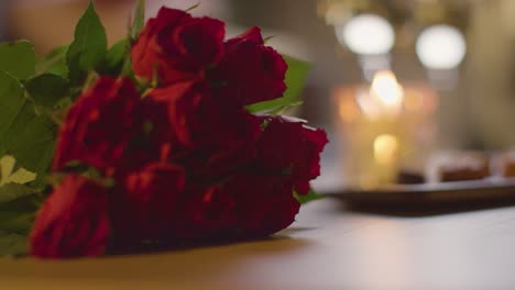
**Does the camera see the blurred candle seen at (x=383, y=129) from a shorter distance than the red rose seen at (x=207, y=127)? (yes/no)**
no

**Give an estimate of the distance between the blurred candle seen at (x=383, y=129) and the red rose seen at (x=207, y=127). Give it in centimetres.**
62.7 cm

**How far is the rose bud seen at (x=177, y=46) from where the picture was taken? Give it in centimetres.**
72.0 cm

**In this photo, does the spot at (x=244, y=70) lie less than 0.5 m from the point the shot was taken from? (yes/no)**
no

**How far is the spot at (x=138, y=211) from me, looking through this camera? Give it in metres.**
0.719 m

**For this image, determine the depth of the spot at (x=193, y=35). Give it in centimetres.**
72.9 cm

